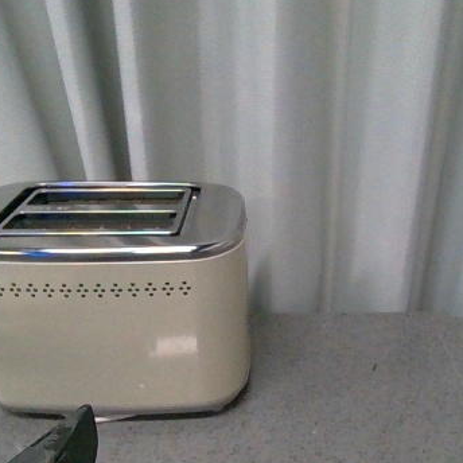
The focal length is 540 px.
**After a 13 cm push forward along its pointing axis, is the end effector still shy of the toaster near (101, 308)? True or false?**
true

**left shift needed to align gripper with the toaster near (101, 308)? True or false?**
true

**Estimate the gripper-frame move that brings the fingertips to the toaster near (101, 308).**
left by 13.8 cm, down by 15.2 cm, forward by 29.3 cm

